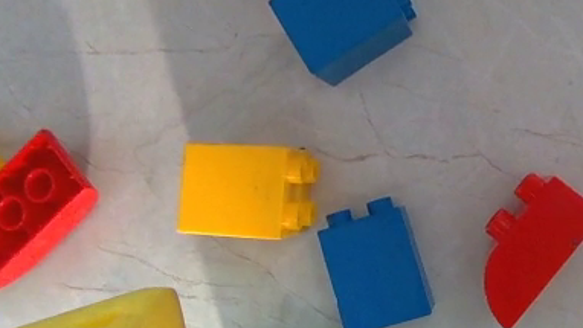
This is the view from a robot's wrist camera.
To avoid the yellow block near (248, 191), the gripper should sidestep right.
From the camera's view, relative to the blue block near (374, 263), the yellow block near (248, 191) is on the left.
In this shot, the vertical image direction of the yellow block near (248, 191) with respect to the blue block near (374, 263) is up.
